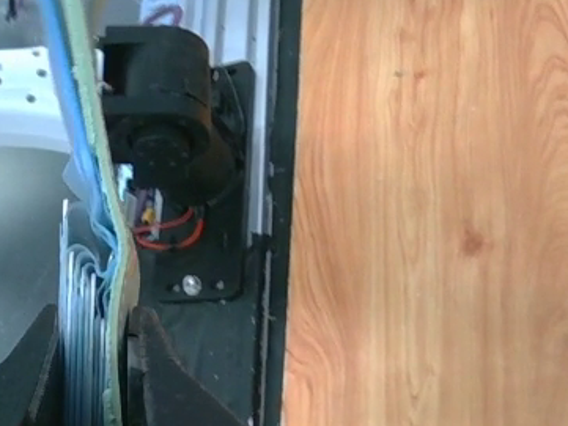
In this image, the depth of pixel (392, 335) is roughly 437 mm.
In this image, the depth of pixel (265, 140) is roughly 533 mm.
In this image, the depth of pixel (372, 124) is roughly 502 mm.
In this image, the depth of pixel (521, 101) is roughly 473 mm.
In this image, the depth of pixel (139, 139) is roughly 398 mm.
In this image, the depth of pixel (535, 283) is roughly 424 mm.
Pixel (95, 423) appears at a camera distance of 102 mm.
The Euclidean distance from pixel (521, 101) to pixel (372, 124) measures 92 mm.
